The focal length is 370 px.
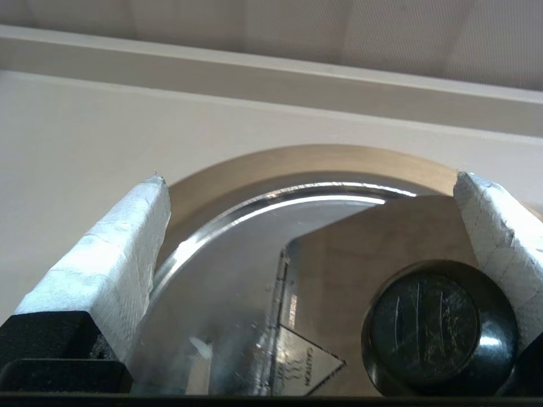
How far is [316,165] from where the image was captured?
22.0 centimetres

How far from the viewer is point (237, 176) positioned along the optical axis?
214 millimetres

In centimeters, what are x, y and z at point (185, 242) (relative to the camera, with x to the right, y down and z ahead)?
(-4.3, 2.0, 18.5)

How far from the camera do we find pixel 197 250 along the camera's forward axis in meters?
0.186

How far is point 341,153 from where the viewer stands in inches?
8.89

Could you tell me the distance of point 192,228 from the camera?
0.621ft

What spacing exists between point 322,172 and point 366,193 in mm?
28

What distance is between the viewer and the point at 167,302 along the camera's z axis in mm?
169

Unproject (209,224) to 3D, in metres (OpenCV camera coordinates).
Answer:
(-0.032, 0.011, 0.193)

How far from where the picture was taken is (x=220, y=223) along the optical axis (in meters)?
0.195

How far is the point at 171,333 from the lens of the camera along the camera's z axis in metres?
0.161

